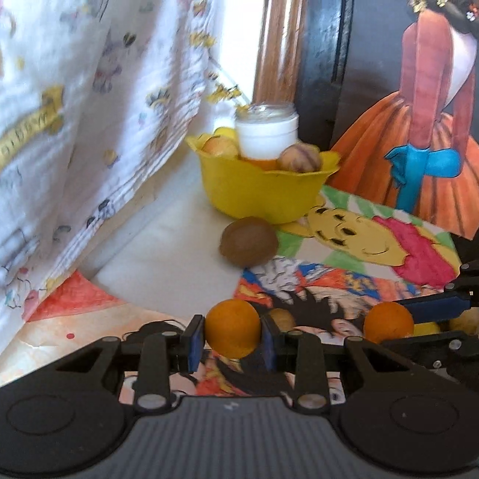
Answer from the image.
d(the printed white cloth seen at [45, 146], the brown kiwi seen at [248, 246]): 21.1 cm.
estimated depth of the yellow bowl seen at [258, 192]: 31.6 cm.
grip width for the brown kiwi seen at [248, 246]: 6.4 cm.
further back: the printed white cloth seen at [45, 146] or the brown kiwi seen at [248, 246]: The brown kiwi.
sensor-to-orange seen at [232, 328] distance: 13.6 cm.
